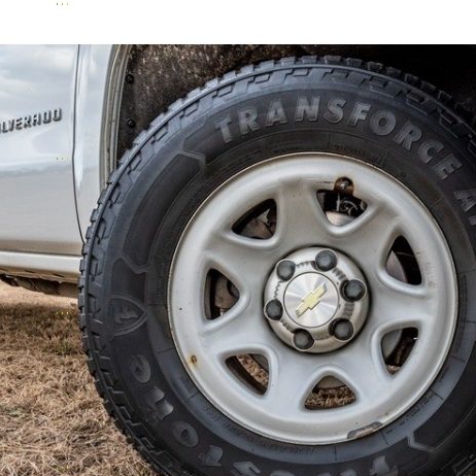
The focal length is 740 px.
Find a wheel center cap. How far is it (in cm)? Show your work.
Pixel: (316, 300)
Endpoints: (289, 345), (343, 255)
Size in pixels = √((343 − 289)² + (345 − 255)²) = 105 px
Physical size ≈ 19.1 cm
Distance from the camera = focal length × physical size / size in pixels = 740 × 19.1 / 105 = 134.6 cm
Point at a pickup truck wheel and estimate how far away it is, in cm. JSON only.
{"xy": [311, 293], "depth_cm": 131.7}
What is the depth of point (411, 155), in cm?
125.6
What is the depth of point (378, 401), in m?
1.30
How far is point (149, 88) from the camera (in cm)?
157.6
